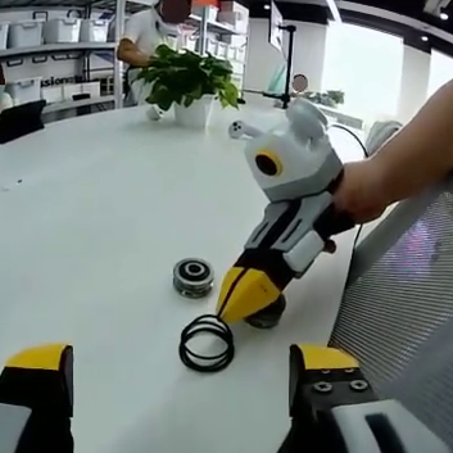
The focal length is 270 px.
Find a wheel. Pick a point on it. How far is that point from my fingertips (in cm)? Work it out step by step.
Where the fingertips would meet: pixel (199, 351), depth ≈ 11.6 cm
Wheel: pixel (194, 275), depth ≈ 26.7 cm
Forward = object depth - fingertip depth = 26.7 - 11.6 = 15.1 cm
Right of the fingertips ≈ -0.1 cm
Down from the fingertips ≈ -0.8 cm
Total distance = √(forward² + right² + down²) = √(15.1² + (-0.1)² + (-0.8)²) = 15.1 cm
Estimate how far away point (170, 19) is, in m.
1.33
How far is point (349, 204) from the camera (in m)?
0.22
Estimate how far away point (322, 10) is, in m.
3.63
